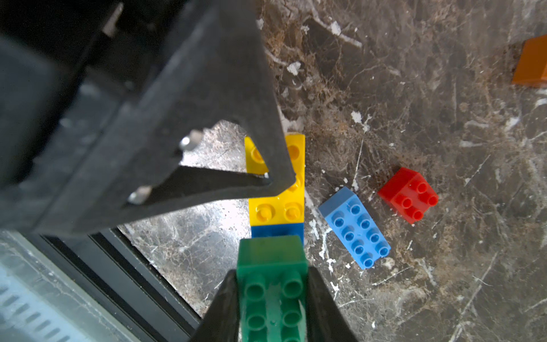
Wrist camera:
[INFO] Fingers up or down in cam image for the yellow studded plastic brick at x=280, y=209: Up.
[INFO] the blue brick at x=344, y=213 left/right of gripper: Right.
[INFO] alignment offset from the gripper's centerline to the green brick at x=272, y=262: 1 millimeter to the left, then 16 millimeters up.
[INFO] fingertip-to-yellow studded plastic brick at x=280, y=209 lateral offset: 3 millimeters to the right.
